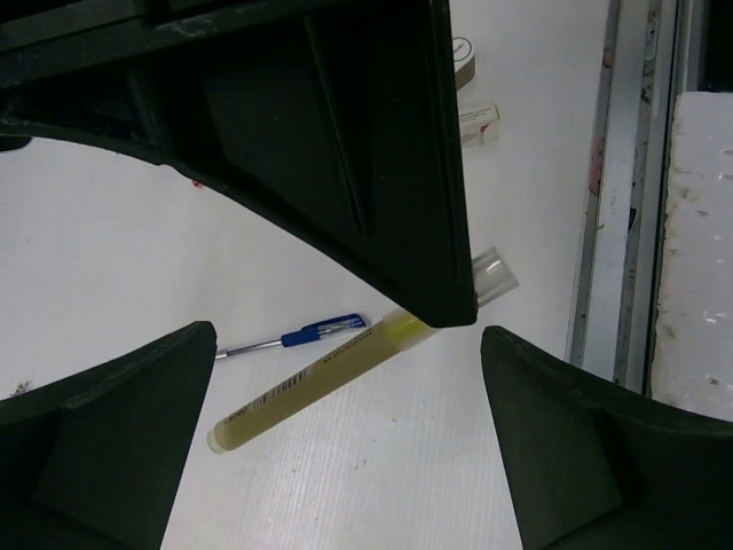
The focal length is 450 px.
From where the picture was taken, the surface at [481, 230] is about 32.6 cm away.
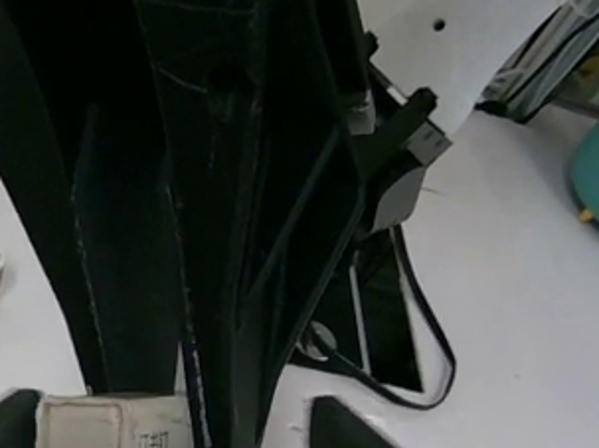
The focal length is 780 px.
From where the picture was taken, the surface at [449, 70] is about 41.5 cm away.
